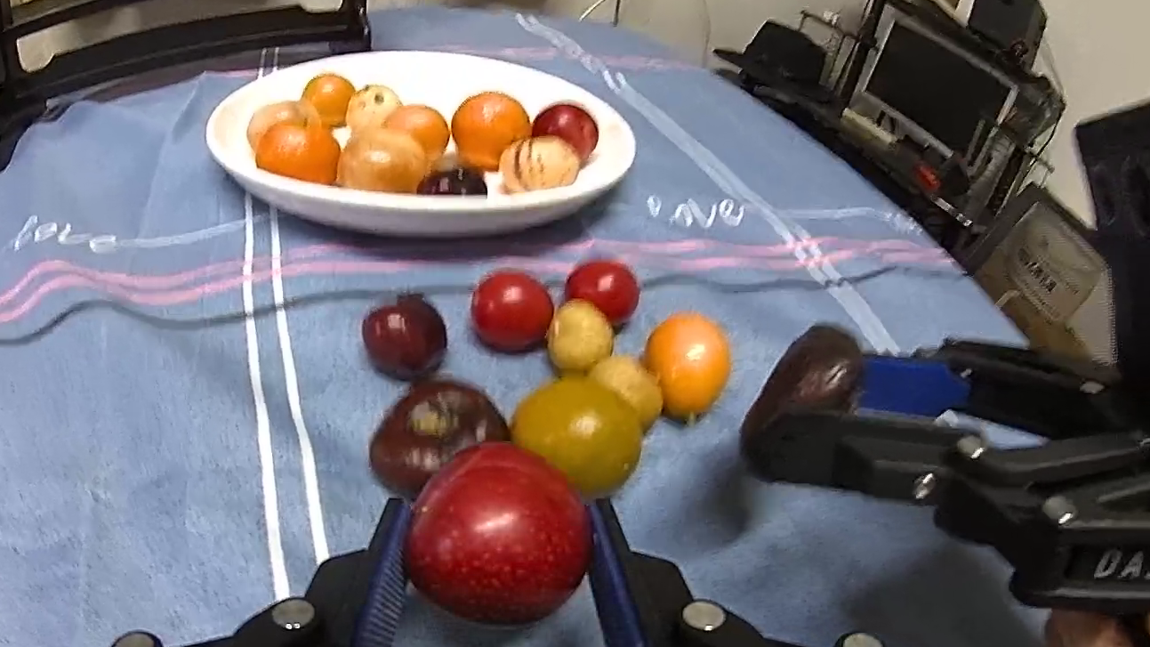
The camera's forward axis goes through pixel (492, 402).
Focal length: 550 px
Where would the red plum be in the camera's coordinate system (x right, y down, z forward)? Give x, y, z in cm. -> [0.0, 2.9, 9.4]
